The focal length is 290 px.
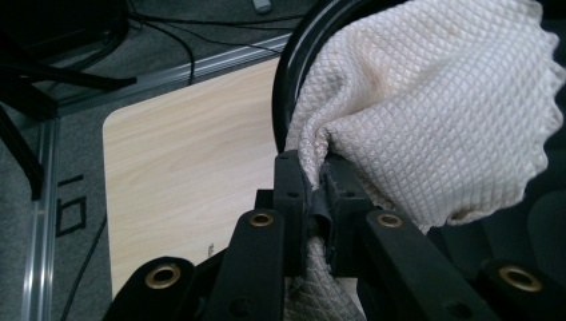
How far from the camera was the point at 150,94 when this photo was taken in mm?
1176

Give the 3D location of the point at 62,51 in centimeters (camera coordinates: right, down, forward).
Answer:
(-97.4, -48.2, 127.3)

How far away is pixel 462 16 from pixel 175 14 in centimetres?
149.0

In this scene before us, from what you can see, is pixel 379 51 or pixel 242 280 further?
pixel 379 51

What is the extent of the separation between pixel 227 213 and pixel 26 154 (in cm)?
110.4

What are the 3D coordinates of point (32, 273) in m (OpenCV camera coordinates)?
(-0.812, 0.370, 0.937)

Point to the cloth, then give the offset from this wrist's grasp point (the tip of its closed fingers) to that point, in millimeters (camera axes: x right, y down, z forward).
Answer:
(427,114), offset (39, -22, -15)

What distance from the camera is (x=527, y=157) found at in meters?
0.101

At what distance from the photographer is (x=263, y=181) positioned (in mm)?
329

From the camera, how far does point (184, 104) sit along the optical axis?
1.252 ft

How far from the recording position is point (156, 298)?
0.054 m

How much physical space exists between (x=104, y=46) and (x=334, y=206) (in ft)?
5.106

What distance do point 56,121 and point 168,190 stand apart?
1.171m

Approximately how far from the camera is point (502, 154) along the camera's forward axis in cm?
10.0

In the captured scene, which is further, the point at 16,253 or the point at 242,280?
the point at 16,253

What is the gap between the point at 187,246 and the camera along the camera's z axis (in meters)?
0.310

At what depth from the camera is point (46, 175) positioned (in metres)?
1.077
